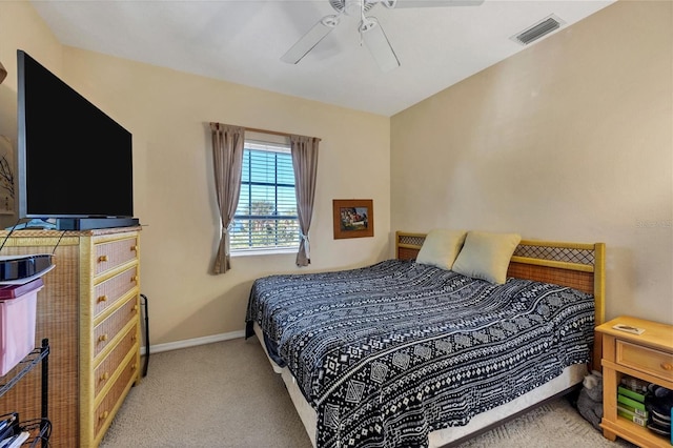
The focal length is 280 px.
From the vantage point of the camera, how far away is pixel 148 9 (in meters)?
1.99

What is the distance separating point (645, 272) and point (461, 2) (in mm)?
2057

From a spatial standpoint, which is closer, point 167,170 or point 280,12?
point 280,12

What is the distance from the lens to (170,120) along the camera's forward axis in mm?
2793

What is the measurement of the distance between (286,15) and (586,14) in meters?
2.21

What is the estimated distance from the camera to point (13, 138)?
181cm

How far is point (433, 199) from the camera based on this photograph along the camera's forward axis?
3357mm

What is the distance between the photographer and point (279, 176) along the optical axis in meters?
3.36

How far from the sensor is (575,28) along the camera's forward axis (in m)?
2.15

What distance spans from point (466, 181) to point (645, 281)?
1.56 metres

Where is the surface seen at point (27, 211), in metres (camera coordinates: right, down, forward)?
(-1.35, -0.05, 1.22)

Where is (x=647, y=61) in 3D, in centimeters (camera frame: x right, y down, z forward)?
(204, -107, 182)

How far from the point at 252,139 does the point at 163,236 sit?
1377 mm

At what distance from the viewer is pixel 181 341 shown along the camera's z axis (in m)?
2.83

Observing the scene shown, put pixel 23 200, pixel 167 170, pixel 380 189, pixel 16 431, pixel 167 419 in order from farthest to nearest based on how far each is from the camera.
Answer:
1. pixel 380 189
2. pixel 167 170
3. pixel 167 419
4. pixel 23 200
5. pixel 16 431

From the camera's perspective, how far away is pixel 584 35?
6.92ft

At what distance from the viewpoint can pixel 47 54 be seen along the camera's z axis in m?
2.17

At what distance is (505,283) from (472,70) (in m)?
2.11

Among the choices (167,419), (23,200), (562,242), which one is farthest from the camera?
(562,242)

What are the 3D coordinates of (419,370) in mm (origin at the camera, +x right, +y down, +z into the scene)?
(384, 682, 1294)

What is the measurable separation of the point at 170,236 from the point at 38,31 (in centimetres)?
179

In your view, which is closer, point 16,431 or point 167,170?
point 16,431

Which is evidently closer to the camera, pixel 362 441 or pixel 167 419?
pixel 362 441
